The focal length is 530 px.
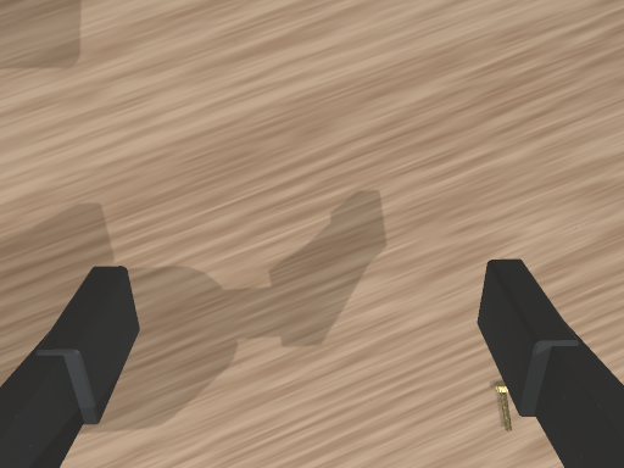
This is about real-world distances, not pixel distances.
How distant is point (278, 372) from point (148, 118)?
118 millimetres

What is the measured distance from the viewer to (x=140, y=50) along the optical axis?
21.0cm

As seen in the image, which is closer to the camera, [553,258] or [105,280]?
[105,280]

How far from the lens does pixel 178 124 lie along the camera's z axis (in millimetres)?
213

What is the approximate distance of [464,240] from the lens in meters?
0.232

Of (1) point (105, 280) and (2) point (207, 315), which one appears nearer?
(1) point (105, 280)

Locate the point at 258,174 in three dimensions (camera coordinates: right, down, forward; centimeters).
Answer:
(-2.2, -2.4, 21.9)

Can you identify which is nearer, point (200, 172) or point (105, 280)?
point (105, 280)

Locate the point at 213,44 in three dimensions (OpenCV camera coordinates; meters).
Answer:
(-0.040, -0.076, 0.213)

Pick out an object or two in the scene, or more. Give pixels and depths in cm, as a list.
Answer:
- bolt [503, 402]: 23.4 cm

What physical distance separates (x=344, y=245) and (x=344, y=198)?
0.066 feet

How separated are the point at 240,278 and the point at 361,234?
54 millimetres

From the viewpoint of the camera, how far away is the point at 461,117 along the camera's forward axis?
22.8cm

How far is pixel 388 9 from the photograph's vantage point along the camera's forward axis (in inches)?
8.71

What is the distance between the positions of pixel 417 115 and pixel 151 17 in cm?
11.5

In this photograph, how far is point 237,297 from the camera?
22.1 centimetres

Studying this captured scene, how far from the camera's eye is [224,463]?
224mm

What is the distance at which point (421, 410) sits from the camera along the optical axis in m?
0.234
